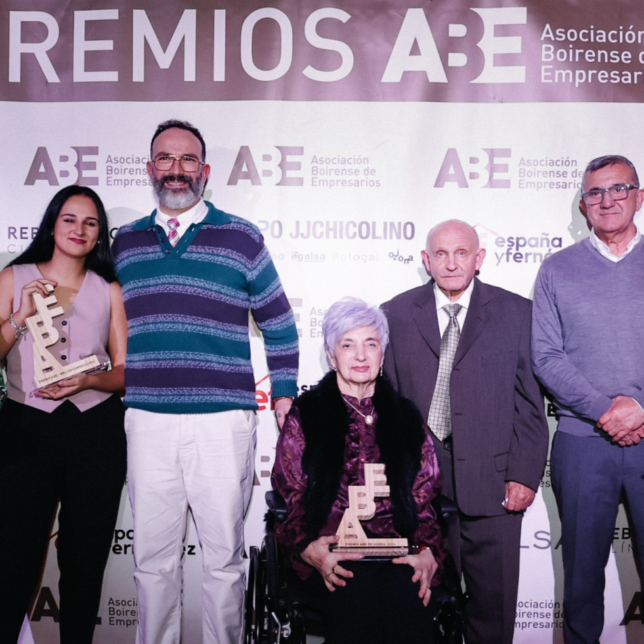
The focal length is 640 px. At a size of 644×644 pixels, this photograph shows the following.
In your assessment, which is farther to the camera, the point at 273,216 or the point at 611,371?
the point at 273,216

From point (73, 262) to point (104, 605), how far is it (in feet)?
5.72

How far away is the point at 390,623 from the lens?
2.21 meters

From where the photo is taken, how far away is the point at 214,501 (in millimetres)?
2758

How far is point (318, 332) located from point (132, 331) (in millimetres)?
920

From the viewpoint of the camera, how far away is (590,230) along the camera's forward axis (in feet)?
10.5

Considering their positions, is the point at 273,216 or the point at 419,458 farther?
the point at 273,216

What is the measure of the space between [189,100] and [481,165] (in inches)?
59.0

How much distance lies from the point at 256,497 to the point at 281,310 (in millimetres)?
1012

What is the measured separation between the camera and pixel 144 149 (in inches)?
128

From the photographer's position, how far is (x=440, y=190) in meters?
3.21

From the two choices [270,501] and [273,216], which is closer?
[270,501]

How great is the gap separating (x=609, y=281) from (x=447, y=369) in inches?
31.0

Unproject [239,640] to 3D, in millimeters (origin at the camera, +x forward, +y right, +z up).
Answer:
(2793, -357, -1385)

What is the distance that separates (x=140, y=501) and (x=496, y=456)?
155 cm

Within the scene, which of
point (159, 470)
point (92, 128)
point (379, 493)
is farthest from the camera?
point (92, 128)

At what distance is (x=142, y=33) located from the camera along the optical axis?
3.22 metres

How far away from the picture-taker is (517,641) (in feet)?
10.6

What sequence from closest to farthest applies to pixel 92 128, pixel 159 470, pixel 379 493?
pixel 379 493 < pixel 159 470 < pixel 92 128

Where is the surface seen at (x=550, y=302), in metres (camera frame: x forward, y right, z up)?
(2.85, 1.01, 0.09)

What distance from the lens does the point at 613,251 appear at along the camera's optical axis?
2.85 metres

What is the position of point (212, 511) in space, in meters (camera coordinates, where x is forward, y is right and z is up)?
(2.76, -0.47, -0.81)

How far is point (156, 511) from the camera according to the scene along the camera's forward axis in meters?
2.76
